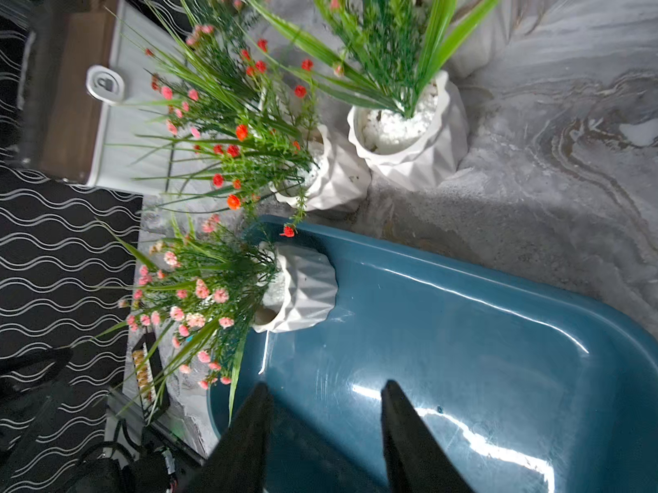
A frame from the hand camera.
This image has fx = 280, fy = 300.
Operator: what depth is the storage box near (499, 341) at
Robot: about 0.231 meters
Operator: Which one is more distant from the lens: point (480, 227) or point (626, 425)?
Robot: point (480, 227)
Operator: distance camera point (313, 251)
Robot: about 0.317 meters
